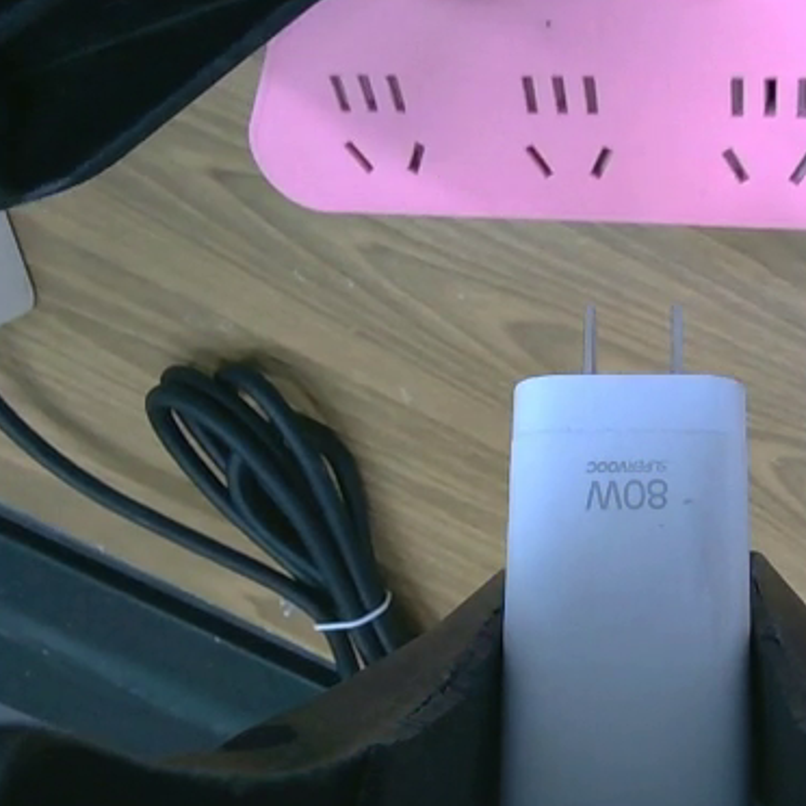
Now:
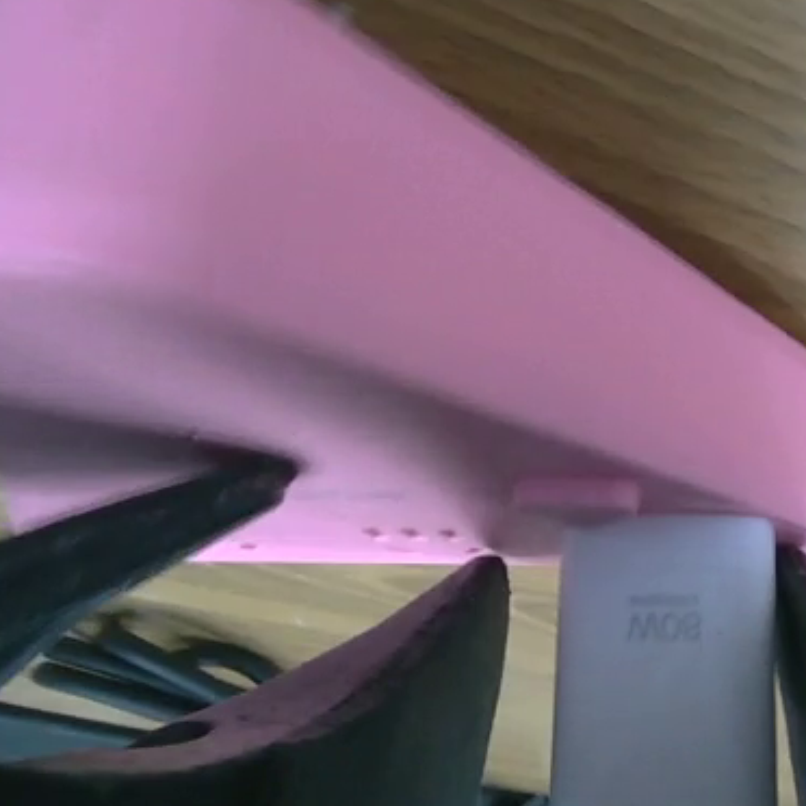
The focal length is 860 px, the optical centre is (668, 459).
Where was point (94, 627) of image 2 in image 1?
[220, 359]
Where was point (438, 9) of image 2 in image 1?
out of view
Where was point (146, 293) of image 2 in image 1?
out of view
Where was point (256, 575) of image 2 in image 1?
[388, 306]
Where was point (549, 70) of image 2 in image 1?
out of view
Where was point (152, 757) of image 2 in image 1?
on the gripper
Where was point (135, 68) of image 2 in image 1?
out of view
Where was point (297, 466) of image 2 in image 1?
moved
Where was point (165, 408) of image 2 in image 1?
out of view
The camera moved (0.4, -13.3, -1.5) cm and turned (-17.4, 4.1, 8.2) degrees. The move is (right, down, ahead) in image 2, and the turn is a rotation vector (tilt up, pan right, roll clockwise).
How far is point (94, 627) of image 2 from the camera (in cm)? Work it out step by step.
Match in image 1: (220, 359)
Lens distortion: too large to triangulate
Estimated depth ≈ 24.6 cm
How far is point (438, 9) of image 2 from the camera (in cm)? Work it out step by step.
Match in image 1: out of view, so can't triangulate
Estimated depth ≈ 10.7 cm
